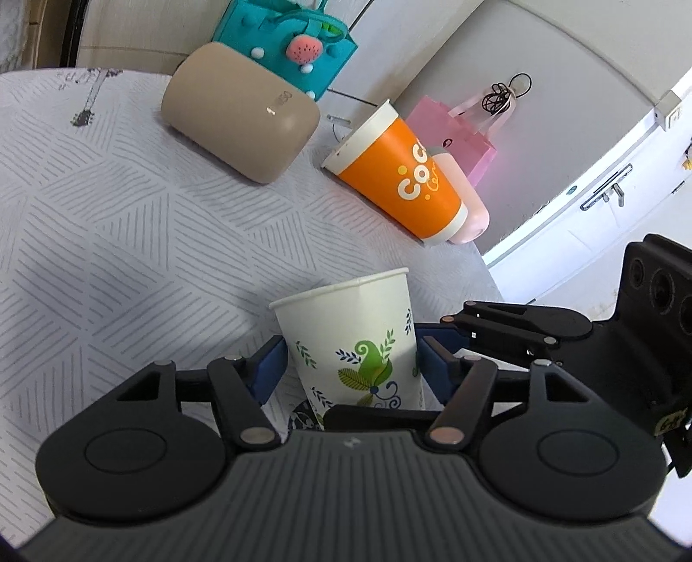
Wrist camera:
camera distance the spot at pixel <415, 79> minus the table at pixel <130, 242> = 0.87 m
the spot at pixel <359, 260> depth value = 0.25 m
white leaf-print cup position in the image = <350, 342>
